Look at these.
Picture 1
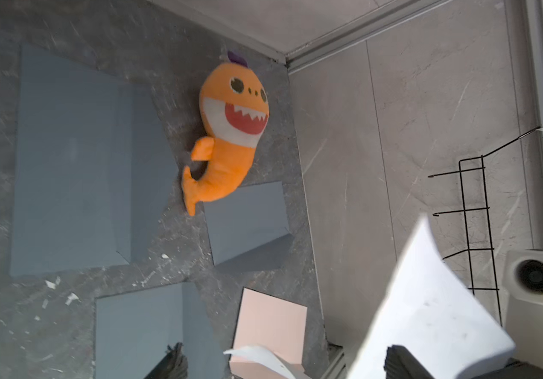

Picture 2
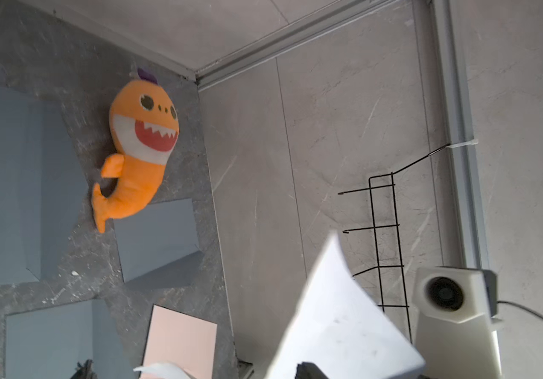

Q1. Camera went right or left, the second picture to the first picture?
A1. left

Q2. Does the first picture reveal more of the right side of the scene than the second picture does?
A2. no

